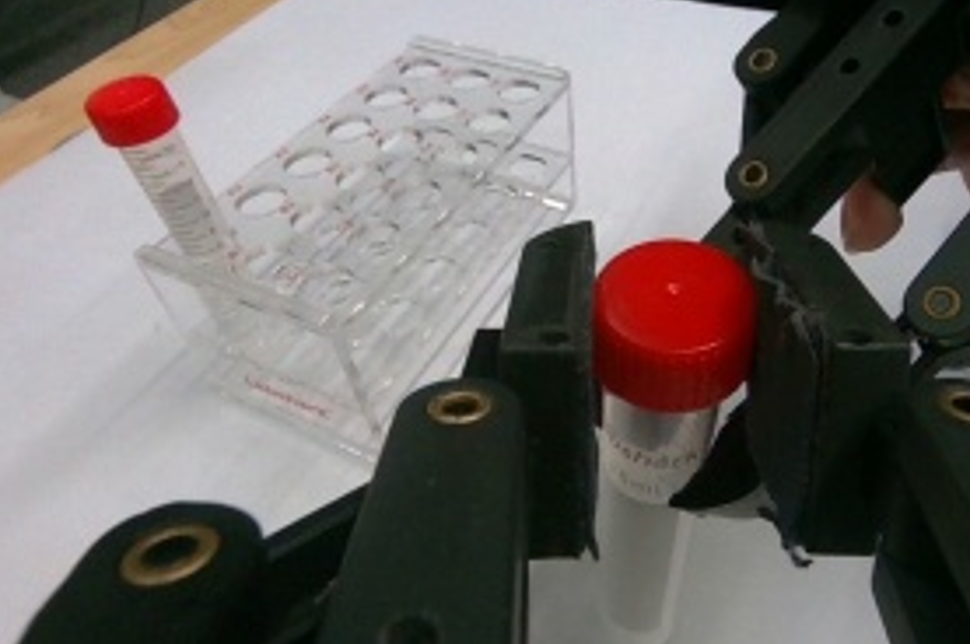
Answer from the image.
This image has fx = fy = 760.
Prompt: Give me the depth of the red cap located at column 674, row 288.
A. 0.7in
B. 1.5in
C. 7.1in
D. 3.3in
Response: D.

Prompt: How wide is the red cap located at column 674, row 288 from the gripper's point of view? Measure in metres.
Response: 0.017m.

